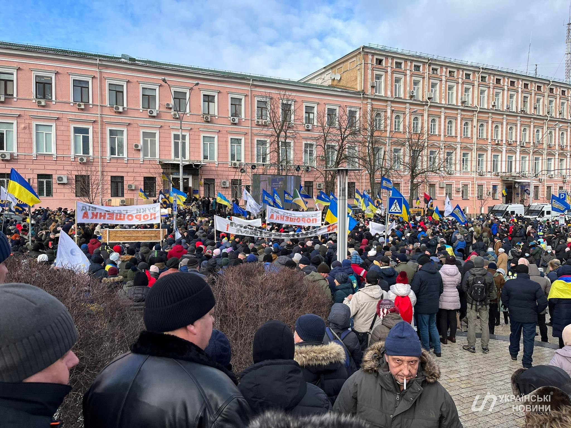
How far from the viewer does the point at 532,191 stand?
159ft

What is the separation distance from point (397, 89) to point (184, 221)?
3490 cm

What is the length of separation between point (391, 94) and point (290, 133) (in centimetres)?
1383

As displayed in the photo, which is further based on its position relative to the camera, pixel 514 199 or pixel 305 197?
pixel 514 199

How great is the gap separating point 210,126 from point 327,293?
31.2 metres

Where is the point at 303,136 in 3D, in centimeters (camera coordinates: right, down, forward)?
(178, -783, 4016)

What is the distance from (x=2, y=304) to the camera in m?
1.31

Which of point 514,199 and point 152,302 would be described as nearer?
point 152,302

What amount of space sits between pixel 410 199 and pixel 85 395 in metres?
39.9

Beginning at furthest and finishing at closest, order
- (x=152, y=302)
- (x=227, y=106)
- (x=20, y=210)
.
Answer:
(x=227, y=106) > (x=20, y=210) > (x=152, y=302)

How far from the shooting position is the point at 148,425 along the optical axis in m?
1.55

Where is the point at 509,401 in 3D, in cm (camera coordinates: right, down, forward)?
(313, 262, 557)

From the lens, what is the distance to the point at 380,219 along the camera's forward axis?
22516mm

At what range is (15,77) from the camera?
29.0 m

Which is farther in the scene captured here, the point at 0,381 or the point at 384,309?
the point at 384,309

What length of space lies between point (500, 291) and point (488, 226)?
570 inches

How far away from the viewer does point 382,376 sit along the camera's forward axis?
2762mm

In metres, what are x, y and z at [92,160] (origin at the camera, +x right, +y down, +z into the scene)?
(-15.06, -4.15, 31.27)

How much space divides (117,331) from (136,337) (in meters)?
0.29

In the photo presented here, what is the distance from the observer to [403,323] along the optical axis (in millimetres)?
2916

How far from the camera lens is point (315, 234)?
12109 mm

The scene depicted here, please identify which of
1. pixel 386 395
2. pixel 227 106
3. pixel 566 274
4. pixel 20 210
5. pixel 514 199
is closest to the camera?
pixel 386 395

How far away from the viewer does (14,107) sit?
2916 centimetres
